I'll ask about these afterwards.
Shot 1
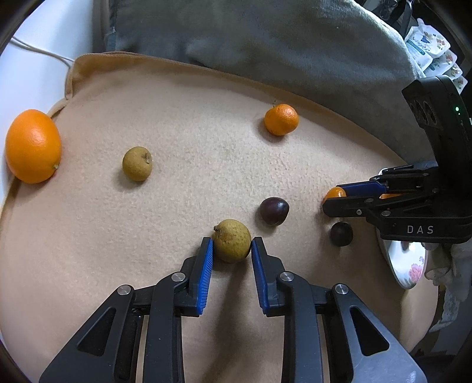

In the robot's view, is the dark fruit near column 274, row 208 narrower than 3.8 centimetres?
yep
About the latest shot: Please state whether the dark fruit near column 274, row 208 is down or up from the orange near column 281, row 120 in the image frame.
down
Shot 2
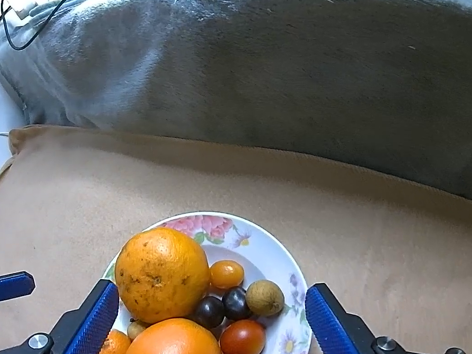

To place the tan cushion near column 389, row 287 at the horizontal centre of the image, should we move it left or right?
left
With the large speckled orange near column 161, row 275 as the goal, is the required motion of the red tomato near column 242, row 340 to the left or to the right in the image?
left
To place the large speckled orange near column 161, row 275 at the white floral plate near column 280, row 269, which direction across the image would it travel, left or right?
right
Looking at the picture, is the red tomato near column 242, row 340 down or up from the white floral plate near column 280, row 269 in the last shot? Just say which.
down
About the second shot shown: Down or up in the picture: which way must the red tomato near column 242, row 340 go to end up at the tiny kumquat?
up
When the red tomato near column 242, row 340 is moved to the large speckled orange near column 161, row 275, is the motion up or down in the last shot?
up
